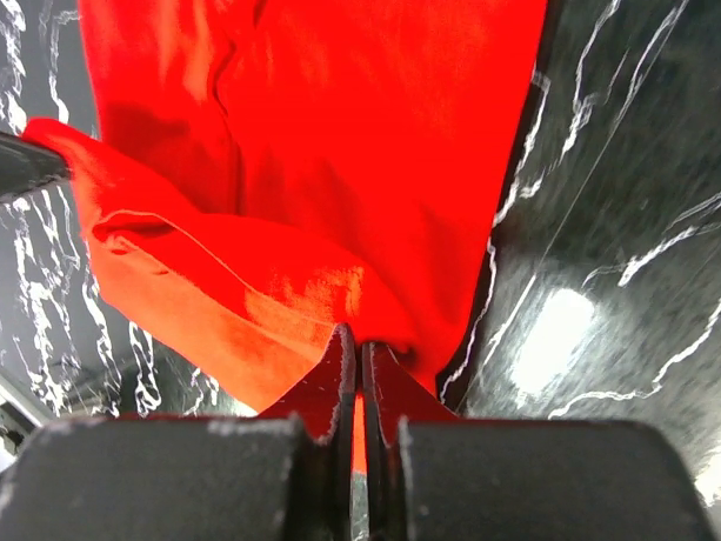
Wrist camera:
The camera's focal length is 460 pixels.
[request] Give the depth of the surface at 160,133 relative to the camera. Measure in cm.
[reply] 23cm.
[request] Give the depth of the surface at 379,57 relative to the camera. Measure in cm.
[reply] 18cm.
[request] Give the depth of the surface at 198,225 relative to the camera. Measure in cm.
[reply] 19cm.
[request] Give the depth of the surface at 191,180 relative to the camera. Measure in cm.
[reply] 23cm.
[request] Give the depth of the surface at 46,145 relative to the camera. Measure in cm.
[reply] 21cm.
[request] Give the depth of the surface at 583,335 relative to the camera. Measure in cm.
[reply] 18cm.
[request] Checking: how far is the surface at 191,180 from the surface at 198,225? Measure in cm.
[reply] 5cm.
